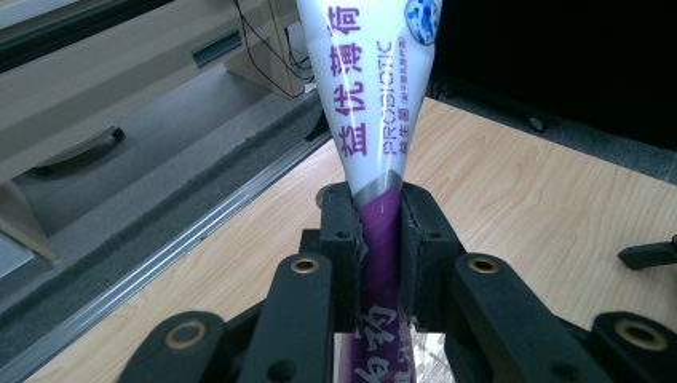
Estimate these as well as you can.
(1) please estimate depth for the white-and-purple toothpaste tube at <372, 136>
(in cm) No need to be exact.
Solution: 9 cm
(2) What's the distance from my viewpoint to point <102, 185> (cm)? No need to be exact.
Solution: 146 cm
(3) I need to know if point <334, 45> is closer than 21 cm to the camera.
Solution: yes
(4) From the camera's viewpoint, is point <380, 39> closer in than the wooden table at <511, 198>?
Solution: yes
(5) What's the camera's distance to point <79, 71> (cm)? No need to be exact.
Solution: 105 cm
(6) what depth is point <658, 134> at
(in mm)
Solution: 992 mm
